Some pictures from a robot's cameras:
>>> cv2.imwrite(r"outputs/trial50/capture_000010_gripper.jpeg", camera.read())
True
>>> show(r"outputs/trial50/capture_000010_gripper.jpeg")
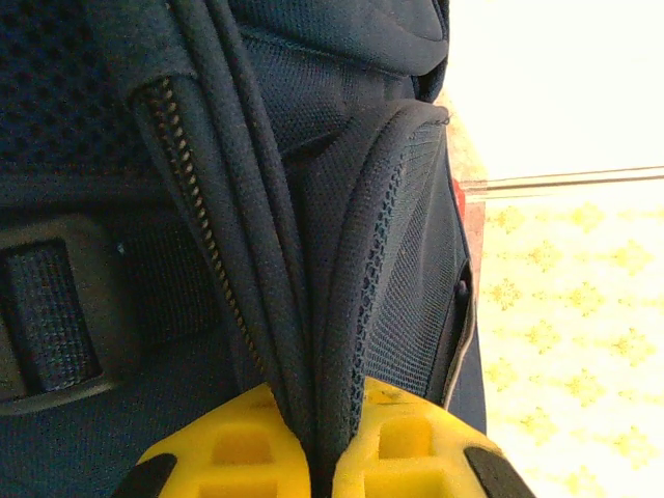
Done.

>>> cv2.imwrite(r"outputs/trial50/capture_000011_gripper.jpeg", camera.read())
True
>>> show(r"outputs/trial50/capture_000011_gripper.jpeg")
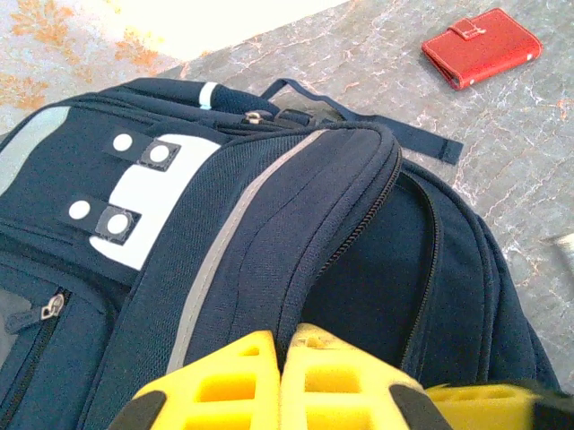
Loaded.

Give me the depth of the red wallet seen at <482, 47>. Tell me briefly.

Around 0.39 m.

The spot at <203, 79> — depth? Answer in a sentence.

The depth is 0.43 m.

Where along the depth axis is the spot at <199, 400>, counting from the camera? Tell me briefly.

Depth: 0.06 m.

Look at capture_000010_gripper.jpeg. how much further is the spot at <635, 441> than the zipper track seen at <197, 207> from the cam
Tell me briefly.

0.52 m more distance.

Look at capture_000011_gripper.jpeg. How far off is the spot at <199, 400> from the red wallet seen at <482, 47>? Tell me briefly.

Close to 0.46 m.

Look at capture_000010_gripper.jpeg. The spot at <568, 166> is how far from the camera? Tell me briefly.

0.69 m or so.

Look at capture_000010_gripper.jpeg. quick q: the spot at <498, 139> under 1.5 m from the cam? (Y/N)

Y

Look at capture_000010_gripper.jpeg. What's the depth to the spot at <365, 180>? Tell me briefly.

0.08 m.

